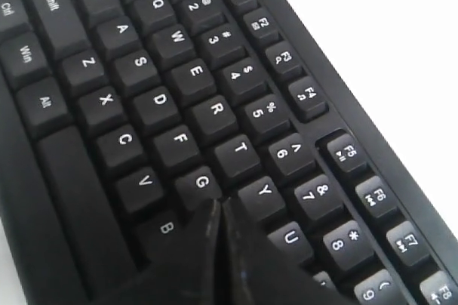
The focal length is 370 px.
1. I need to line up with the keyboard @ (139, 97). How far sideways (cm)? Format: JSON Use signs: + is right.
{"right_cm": -3.1}
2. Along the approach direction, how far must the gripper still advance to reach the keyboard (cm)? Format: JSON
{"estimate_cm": 4.5}
